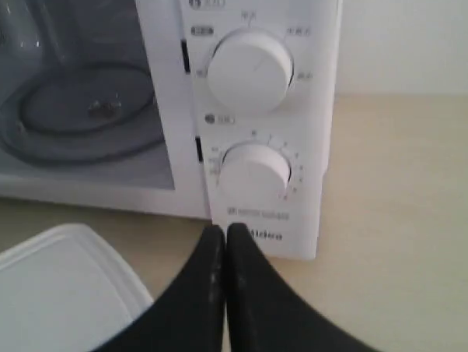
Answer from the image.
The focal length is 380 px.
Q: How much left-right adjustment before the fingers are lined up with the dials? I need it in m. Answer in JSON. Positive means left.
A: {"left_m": -0.015}
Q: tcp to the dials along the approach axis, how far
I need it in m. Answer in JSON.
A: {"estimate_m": 0.099}
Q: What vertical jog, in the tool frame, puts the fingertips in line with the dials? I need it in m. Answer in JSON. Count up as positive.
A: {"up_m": 0.040}
